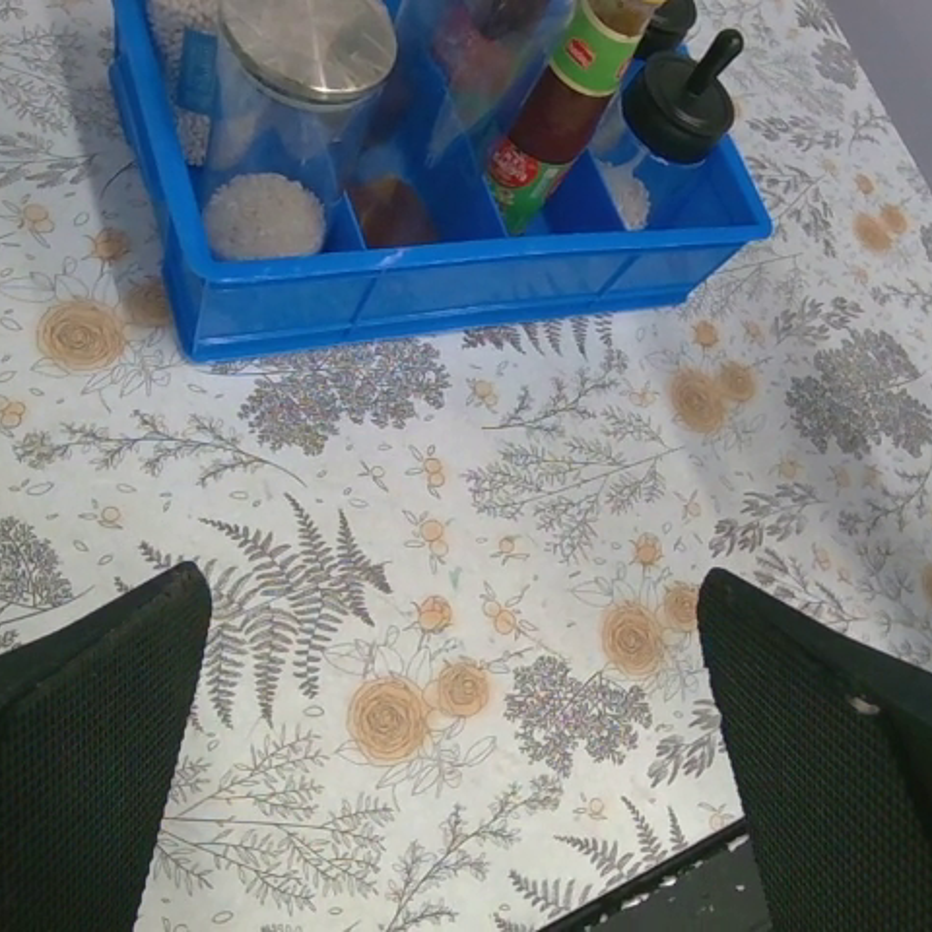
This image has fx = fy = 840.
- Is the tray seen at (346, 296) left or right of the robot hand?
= left
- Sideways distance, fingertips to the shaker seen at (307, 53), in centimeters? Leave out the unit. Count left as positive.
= 5.9
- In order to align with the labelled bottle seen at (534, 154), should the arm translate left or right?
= right
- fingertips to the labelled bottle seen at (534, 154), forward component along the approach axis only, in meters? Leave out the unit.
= 0.332
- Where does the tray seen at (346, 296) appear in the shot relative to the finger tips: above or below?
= above
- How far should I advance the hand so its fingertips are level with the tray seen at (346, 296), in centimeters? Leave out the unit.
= 24.8
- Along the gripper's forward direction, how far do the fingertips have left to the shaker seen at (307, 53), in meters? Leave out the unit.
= 0.242
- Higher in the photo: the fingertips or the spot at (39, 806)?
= the fingertips
